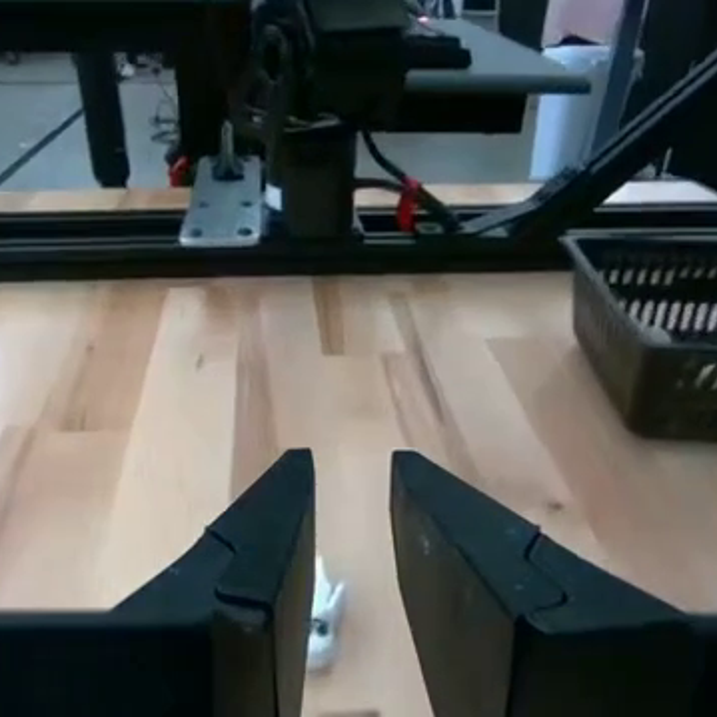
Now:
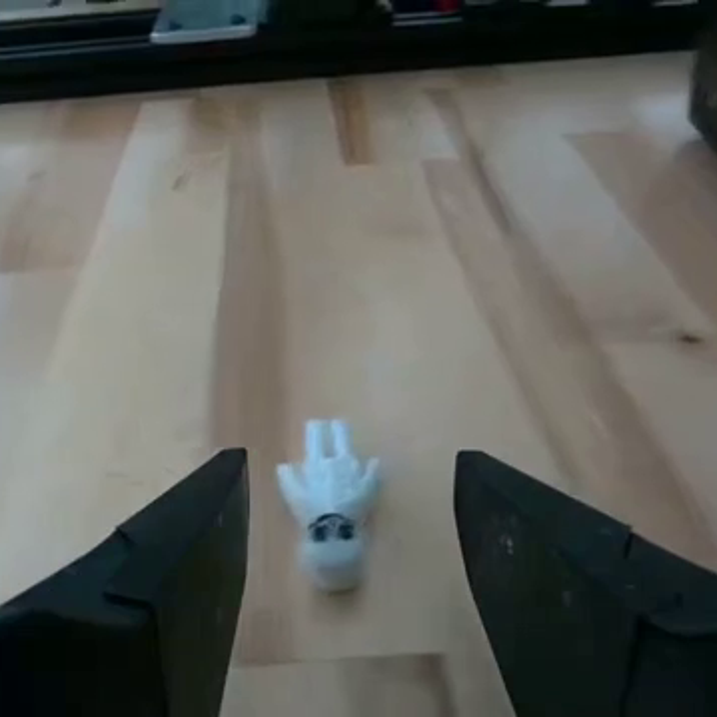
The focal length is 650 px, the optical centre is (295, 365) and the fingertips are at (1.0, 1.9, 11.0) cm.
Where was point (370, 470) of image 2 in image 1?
[338, 592]
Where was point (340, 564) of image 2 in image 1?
[319, 651]
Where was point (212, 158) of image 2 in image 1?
[225, 342]
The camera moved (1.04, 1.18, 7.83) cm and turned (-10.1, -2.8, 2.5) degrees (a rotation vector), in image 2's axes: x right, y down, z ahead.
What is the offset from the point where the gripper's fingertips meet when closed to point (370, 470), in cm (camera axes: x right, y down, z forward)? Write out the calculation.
Same point in image 1: (338, 592)
Lens distortion: small
Without the rotation = (338, 592) rotated by (10.1, 2.8, -2.5) degrees = (375, 468)
Shift in x = 375 - 370 = 5 px, too small to triangulate
Depth ≈ 13.0 cm
Right of the camera = (x - centre x) × depth / focal length = (370 - 295) × 13.0 / 650 = 1.5 cm
Down from the camera = (y - centre y) × depth / focal length = (470 - 365) × 13.0 / 650 = 2.1 cm
Offset = (right, down, depth) - fingertips = (1.5, 2.1, 13.0) - (1.0, 1.9, 11.0) = (0.5, 0.2, 2.0) cm
Would the fingertips close on that exact spot? no
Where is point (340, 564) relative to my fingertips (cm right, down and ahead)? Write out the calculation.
Same point in image 1: (319, 651)
Lens distortion: too large to triangulate
Depth ≈ 11.4 cm
Right of the camera = (x - centre x) × depth / focal length = (340 - 295) × 11.4 / 650 = 0.8 cm
Down from the camera = (y - centre y) × depth / focal length = (564 - 365) × 11.4 / 650 = 3.5 cm
Offset = (right, down, depth) - fingertips = (0.8, 3.5, 11.4) - (1.0, 1.9, 11.0) = (-0.2, 1.6, 0.4) cm
Would the fingertips close on that exact spot? maybe
